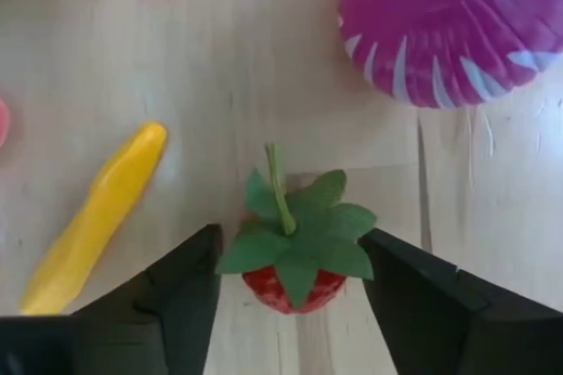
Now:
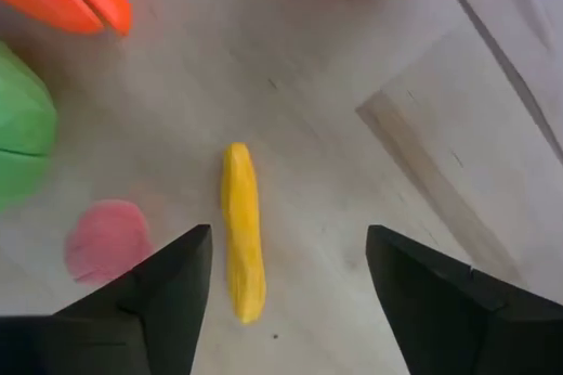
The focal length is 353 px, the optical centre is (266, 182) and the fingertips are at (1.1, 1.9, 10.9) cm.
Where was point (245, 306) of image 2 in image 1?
[37, 297]
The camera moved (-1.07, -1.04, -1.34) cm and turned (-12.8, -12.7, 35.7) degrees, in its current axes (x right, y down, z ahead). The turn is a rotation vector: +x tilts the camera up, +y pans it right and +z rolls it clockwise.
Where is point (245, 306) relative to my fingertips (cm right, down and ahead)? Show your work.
Same point in image 1: (37, 297)
Lens distortion: small
With the camera's turn undone = (37, 297) rotated by (12.8, 12.7, -35.7) degrees = (212, 285)
Disparity in x = 212 - 245 = -33 px
Pixels from centre = 212 - 266 = -54 px
Depth = (focal length * move right - pixels from centre * move ahead) / disparity = (353 * (-1.07) - (-54) * (-1.34)) / (-33) = (-377.71 - 72.36) / (-33) = -450.07 / (-33) = 13.6 cm
Right of the camera = (x - centre x) * depth / focal length = (245 - 266) * 13.6 / 353 = -0.8 cm
Down from the camera = (y - centre y) * depth / focal length = (306 - 182) * 13.6 / 353 = 4.8 cm
Offset = (right, down, depth) - fingertips = (-0.8, 4.8, 13.6) - (1.1, 1.9, 10.9) = (-1.9, 2.9, 2.7) cm
If I closed now, would that point be between the fingertips? no
